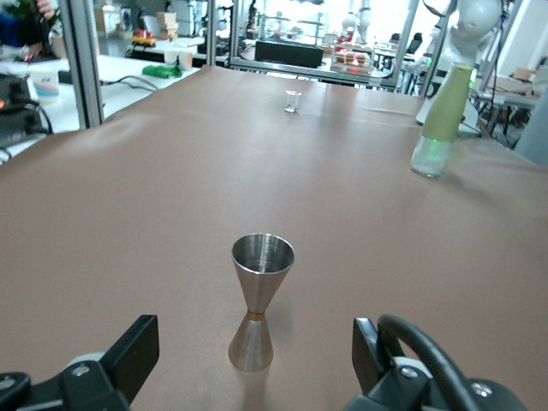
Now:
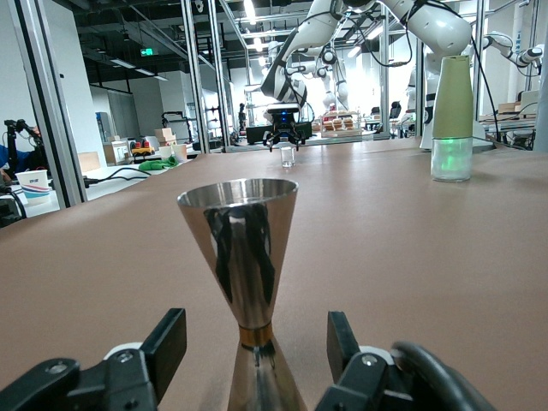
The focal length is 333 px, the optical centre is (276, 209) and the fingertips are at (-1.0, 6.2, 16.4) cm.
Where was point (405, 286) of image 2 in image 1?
[350, 278]
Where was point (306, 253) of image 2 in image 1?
[289, 230]
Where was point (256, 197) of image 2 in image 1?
[271, 262]
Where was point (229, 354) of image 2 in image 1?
[232, 312]
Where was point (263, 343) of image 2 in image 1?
[259, 320]
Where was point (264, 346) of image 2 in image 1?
[259, 321]
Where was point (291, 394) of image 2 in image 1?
[267, 343]
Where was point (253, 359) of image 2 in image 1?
[252, 328]
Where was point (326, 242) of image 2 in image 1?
[306, 223]
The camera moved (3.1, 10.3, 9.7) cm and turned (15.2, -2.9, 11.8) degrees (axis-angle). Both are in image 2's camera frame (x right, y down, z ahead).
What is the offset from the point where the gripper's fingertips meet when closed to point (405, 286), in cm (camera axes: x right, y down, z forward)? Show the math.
Same point in image 1: (350, 278)
Lens distortion: small
Without the rotation = (350, 278) rotated by (-15.2, 2.9, -11.8) degrees = (399, 358)
Shift in y = 358 - 286 = 72 px
Pixels from centre = 358 - 209 = 149 px
Depth = (focal length · move down - pixels from centre · move ahead) / shift = (333 · 10.3 - 149 · 9.7) / 72 = (3429.9 - 1445.3) / 72 = 1984.6 / 72 = 27.6 cm
Right of the camera = (x - centre x) · depth / focal length = (405 - 276) · 27.6 / 333 = 10.7 cm
Down from the camera = (y - centre y) · depth / focal length = (286 - 209) · 27.6 / 333 = 6.4 cm
Offset = (right, down, depth) - fingertips = (10.7, 6.4, 27.6) - (-1.0, 6.2, 16.4) = (11.7, 0.2, 11.2) cm
Between the fingers? no
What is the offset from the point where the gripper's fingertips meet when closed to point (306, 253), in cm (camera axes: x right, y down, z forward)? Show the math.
Same point in image 1: (289, 230)
Lens distortion: small
Without the rotation = (289, 230) rotated by (-15.2, 2.9, -11.8) degrees = (321, 317)
Shift in y = 317 - 253 = 64 px
Pixels from centre = 317 - 209 = 108 px
Depth = (focal length · move down - pixels from centre · move ahead) / shift = (333 · 10.3 - 108 · 9.7) / 64 = (3429.9 - 1047.6) / 64 = 2382.3 / 64 = 37.2 cm
Right of the camera = (x - centre x) · depth / focal length = (306 - 276) · 37.2 / 333 = 3.4 cm
Down from the camera = (y - centre y) · depth / focal length = (253 - 209) · 37.2 / 333 = 4.9 cm
Offset = (right, down, depth) - fingertips = (3.4, 4.9, 37.2) - (-1.0, 6.2, 16.4) = (4.4, -1.3, 20.8) cm
Between the fingers? no
